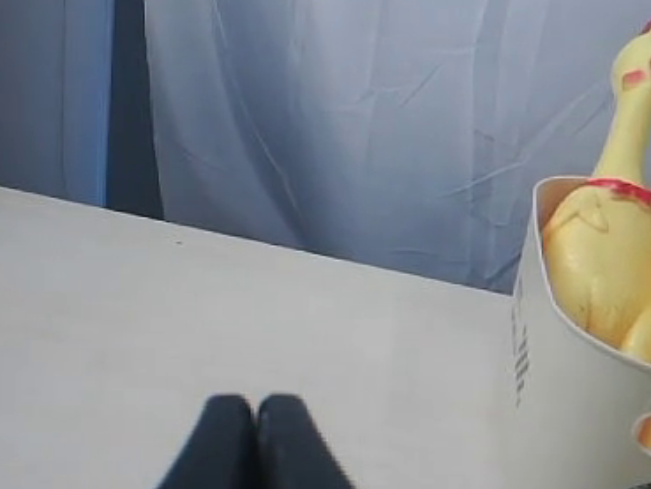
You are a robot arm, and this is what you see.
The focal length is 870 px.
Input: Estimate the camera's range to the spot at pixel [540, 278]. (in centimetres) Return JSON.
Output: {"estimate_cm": 50.5}
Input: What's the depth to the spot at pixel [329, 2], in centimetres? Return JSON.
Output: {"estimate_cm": 86.9}
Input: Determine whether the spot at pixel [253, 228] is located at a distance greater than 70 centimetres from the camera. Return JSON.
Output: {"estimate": true}
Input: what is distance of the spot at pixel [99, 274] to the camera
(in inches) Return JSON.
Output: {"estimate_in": 27.2}
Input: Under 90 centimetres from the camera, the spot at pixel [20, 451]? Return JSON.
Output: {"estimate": true}
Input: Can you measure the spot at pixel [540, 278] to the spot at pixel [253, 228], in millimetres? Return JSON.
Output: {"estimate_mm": 604}
